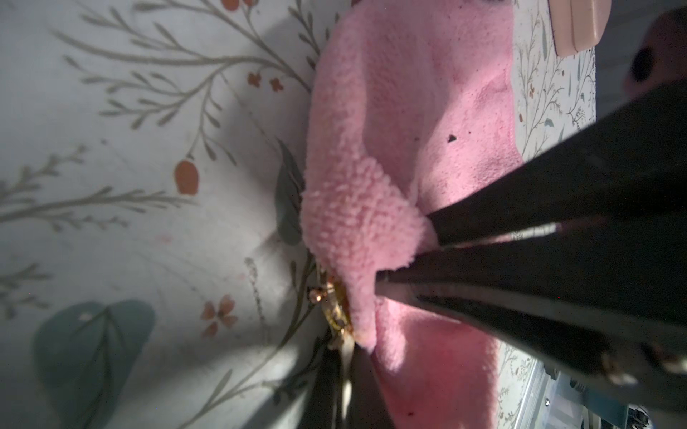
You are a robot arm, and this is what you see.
* **the gold-cased watch at (334, 312) distance from viewpoint (m):** 0.086
* **farther from camera (point (238, 316) vs point (400, 371)):** point (400, 371)
* **distance point (205, 54) to the gold-cased watch at (334, 312) (m):** 0.083
* **point (215, 15) to point (400, 371) straight line (m):** 0.127
* **nearer item, point (471, 89) vs point (205, 54):** point (205, 54)
* **measured depth of point (295, 89) (m):** 0.080
